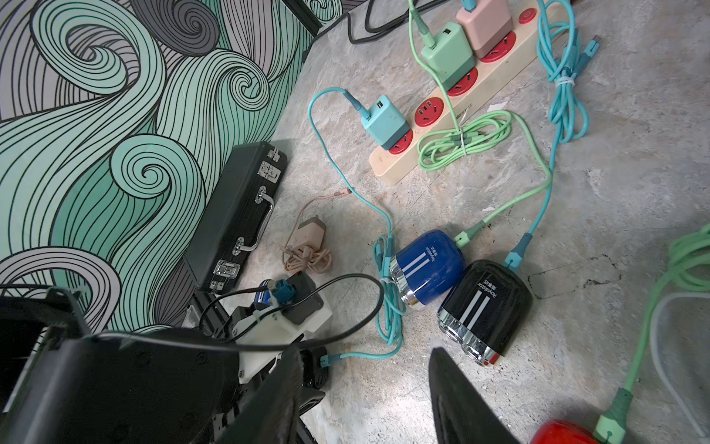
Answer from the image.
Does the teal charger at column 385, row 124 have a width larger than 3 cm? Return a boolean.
True

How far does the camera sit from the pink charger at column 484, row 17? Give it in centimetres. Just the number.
24.1

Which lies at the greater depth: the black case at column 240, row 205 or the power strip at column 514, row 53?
black case

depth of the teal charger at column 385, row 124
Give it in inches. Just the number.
11.4

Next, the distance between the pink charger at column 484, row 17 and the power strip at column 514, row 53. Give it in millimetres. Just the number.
47

